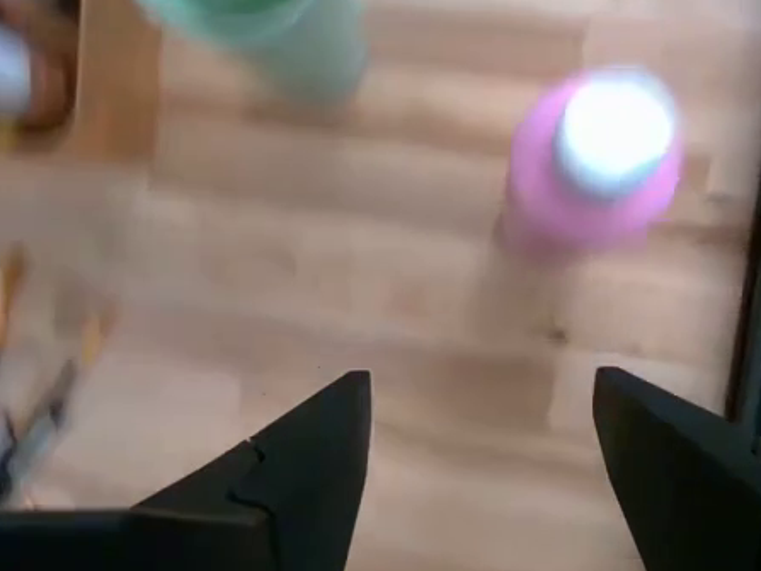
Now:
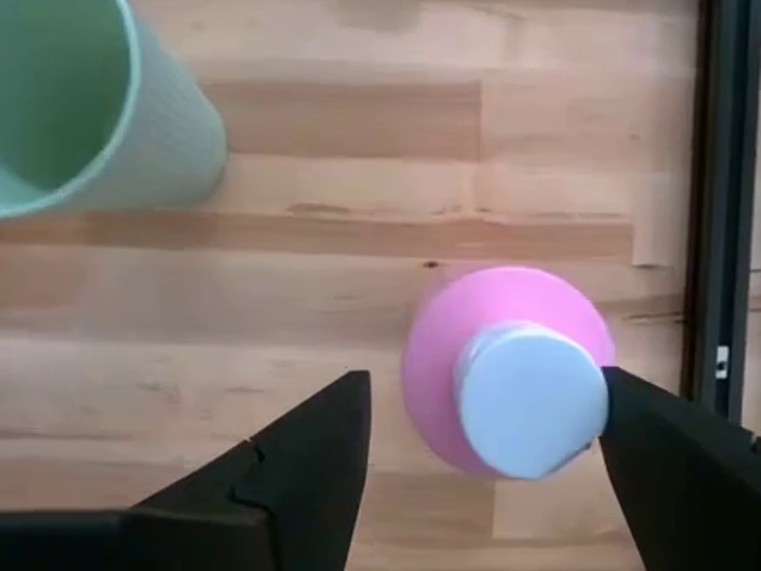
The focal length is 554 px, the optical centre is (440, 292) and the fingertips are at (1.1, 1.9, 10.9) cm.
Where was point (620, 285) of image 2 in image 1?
[691, 210]
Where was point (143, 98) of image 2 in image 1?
out of view
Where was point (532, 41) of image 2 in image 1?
out of view
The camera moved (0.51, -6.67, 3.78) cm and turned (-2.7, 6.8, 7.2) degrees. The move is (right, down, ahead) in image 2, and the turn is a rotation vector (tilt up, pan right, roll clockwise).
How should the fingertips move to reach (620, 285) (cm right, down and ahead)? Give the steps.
In image 1: (691, 210)
Lens distortion: small
Corrected for the turn = (691, 210) rotated by (2.7, -6.8, -7.2) degrees = (604, 162)
Disparity in y = 162 - 285 = -123 px
Pixels from centre = 162 - 292 = -130 px
Depth = (focal length * move down - pixels from centre * move ahead) / disparity = (554 * (-6.67) - (-130) * 3.78) / (-123) = (-3695.18 - (-491.4)) / (-123) = -3203.78 / (-123) = 26.0 cm
Right of the camera = (x - centre x) * depth / focal length = (620 - 440) * 26.0 / 554 = 8.4 cm
Down from the camera = (y - centre y) * depth / focal length = (285 - 292) * 26.0 / 554 = -0.3 cm
From the fingertips = (right, down, depth) - fingertips = (8.4, -0.3, 26.0) - (1.1, 1.9, 10.9) = (7.3, -2.2, 15.1) cm
Is that point where the fingertips would close? no
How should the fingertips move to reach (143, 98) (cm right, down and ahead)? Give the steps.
In image 1: out of view, so can't triangulate
Depth by eye ~ 15.0 cm
Right of the camera = (x - centre x) * depth / focal length = (143 - 440) * 15.0 / 554 = -8.0 cm
Down from the camera = (y - centre y) * depth / focal length = (98 - 292) * 15.0 / 554 = -5.3 cm
From the fingertips = (right, down, depth) - fingertips = (-8.0, -5.3, 15.0) - (1.1, 1.9, 10.9) = (-9.1, -7.2, 4.1) cm
Is that point where the fingertips would close? no
